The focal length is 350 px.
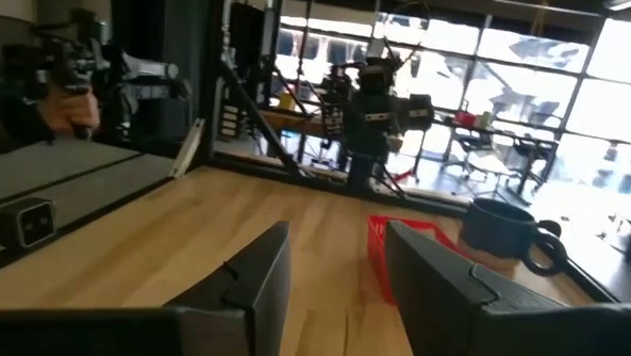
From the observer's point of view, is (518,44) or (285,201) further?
(518,44)

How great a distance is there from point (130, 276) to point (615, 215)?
4521mm

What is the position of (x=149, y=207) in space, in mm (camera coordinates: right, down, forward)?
(-262, 46, 544)

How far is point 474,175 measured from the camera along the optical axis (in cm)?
390.4

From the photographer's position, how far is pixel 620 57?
3536 mm

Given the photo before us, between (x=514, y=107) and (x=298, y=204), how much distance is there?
3897 millimetres

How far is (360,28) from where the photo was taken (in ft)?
11.984

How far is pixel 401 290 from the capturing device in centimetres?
9.3

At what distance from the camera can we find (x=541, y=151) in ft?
12.312

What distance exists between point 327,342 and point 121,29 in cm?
389.7

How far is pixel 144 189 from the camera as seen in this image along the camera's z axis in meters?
0.615

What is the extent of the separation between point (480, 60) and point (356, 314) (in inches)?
160.30

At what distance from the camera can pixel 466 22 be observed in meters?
3.733

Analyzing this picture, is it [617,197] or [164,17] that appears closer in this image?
[164,17]

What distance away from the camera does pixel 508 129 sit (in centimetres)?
376.6

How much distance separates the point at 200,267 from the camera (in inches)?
16.42

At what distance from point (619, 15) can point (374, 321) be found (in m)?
4.685

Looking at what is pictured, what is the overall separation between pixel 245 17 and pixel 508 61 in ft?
9.127

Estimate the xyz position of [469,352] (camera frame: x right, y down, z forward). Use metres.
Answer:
(0.028, 0.032, 0.063)

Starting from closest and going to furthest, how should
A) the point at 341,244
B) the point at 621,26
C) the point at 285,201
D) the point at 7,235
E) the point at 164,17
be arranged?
the point at 7,235
the point at 341,244
the point at 285,201
the point at 164,17
the point at 621,26

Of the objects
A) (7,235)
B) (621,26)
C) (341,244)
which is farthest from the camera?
(621,26)

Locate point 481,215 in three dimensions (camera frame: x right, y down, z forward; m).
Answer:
(0.262, 0.060, 0.548)

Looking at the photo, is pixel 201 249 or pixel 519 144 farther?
pixel 519 144
